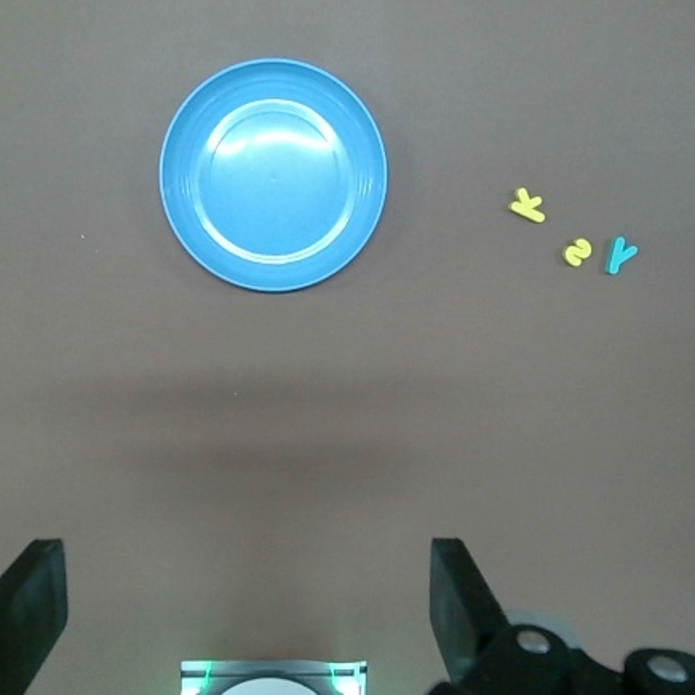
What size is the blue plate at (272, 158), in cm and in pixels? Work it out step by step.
Real size ≈ 19.7 cm
Edge pixels: (273, 59), (273, 289)
Size in pixels = 289 - 59 = 230 px
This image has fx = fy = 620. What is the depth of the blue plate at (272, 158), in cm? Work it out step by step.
Distance from the camera = focal length * real size / size in pixels = 620 * 19.7 / 230 = 53.1 cm
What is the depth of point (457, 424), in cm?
60.2
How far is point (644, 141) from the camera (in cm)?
56.2
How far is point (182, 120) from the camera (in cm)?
53.2
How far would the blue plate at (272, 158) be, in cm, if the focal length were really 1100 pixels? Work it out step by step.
Distance from the camera = focal length * real size / size in pixels = 1100 * 19.7 / 230 = 94.2 cm
